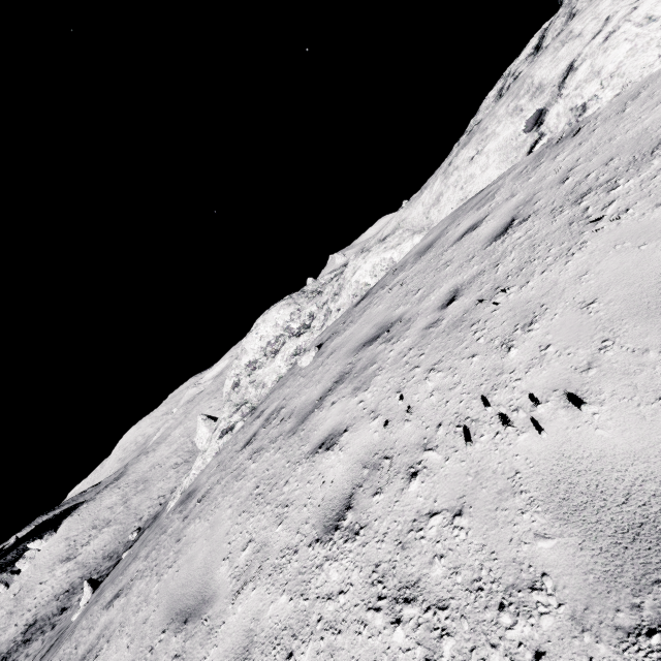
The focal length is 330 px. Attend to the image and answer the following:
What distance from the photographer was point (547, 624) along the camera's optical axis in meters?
1.51

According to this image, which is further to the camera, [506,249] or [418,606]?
[506,249]

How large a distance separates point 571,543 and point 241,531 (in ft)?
11.9

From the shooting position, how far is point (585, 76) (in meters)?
5.40

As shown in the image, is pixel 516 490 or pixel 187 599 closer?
pixel 516 490

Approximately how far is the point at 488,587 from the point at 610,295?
6.93 feet

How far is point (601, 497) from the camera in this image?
1.67 meters

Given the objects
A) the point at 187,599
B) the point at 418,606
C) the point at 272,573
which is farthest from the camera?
the point at 187,599

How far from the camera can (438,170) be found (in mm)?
9992

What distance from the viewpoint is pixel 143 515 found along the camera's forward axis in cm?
4375

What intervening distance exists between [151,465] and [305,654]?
7327cm

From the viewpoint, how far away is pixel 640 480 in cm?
160

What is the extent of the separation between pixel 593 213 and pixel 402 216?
737 centimetres

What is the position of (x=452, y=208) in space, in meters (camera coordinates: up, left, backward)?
(2.71, -2.71, -7.32)

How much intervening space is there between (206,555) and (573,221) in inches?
231

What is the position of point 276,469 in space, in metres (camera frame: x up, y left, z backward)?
(-1.90, 0.74, -4.53)

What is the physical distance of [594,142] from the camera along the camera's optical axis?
4375 millimetres

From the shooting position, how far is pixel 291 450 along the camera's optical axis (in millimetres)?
4582

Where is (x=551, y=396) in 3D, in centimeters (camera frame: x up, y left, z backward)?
(-44, -149, -223)

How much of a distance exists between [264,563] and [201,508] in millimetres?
3144

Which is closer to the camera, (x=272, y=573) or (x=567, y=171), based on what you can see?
(x=272, y=573)

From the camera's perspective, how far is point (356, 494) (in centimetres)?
299

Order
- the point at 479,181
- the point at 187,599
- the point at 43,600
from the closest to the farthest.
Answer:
1. the point at 187,599
2. the point at 479,181
3. the point at 43,600
